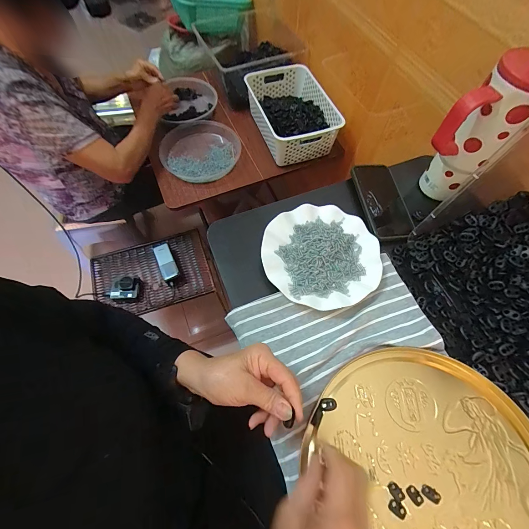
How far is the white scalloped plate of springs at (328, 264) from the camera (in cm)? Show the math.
Edges: (261, 257), (380, 257)
Real size ~ 19.4 cm
Size in pixels = 380 - 261 = 119 px
Focal length ~ 270 px
Depth = focal length * real size / size in pixels = 270 * 19.4 / 119 = 44.0 cm
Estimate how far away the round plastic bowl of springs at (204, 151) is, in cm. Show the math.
Edges: (158, 150), (241, 150)
Real size ~ 24.5 cm
Size in pixels = 241 - 158 = 83 px
Depth = focal length * real size / size in pixels = 270 * 24.5 / 83 = 79.7 cm
